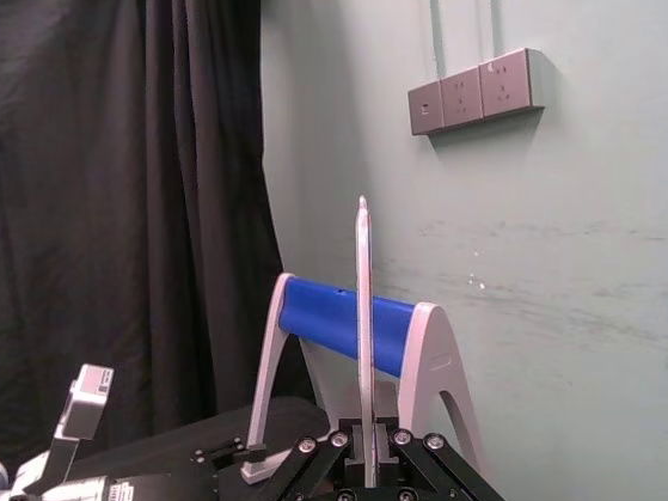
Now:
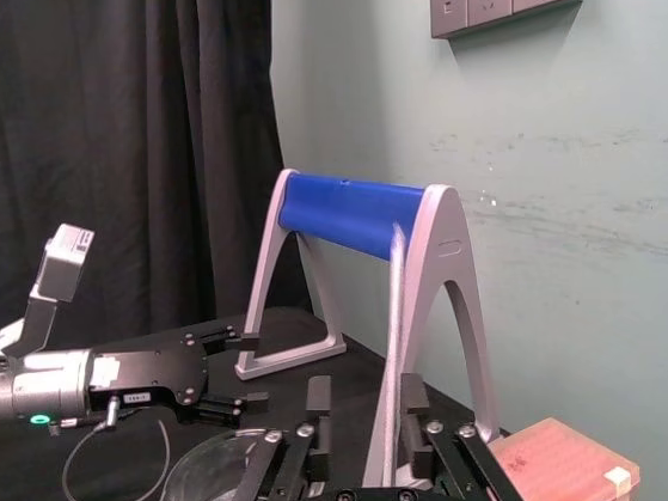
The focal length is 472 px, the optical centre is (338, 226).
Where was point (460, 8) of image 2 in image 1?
[436, 111]
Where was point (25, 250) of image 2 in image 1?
[26, 347]
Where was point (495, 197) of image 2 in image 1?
[483, 281]
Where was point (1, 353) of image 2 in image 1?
[22, 492]
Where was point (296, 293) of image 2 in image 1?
[296, 374]
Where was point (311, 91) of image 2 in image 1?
[302, 177]
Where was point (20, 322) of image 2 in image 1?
[41, 459]
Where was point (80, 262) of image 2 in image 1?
[103, 403]
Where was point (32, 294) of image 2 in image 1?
[56, 435]
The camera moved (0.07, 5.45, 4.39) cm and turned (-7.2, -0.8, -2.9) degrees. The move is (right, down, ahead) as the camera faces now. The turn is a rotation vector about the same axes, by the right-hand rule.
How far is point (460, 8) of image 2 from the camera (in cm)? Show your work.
Same point in image 1: (436, 111)
Lens distortion: small
Corrected for the turn = (436, 111) rotated by (7.2, 0.8, 2.9) degrees = (454, 51)
Parallax in y = 51 − 8 = 43 px
Pixels from centre = 51 − 226 = -175 px
Depth = (focal length × move down − pixels from centre × move ahead) / parallax = (472 × 5.45 − (-175) × 4.39) / 43 = (2572.4 − (-768.25)) / 43 = 3340.65 / 43 = 77.7 cm
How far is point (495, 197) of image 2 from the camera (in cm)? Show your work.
Same point in image 1: (483, 281)
Lens distortion: small
Corrected for the turn = (483, 281) rotated by (7.2, 0.8, 2.9) degrees = (488, 229)
Parallax in y = 229 − 197 = 32 px
Pixels from centre = 229 − 226 = 3 px
Depth = (focal length × move down − pixels from centre × move ahead) / parallax = (472 × 5.45 − 3 × 4.39) / 32 = (2572.4 − 13.17) / 32 = 2559.23 / 32 = 80.0 cm
